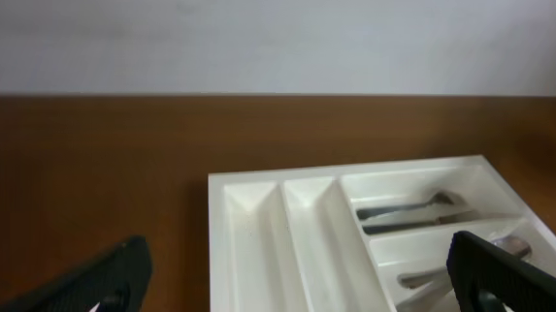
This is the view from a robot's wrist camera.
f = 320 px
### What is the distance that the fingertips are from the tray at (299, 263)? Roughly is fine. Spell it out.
twenty-six centimetres

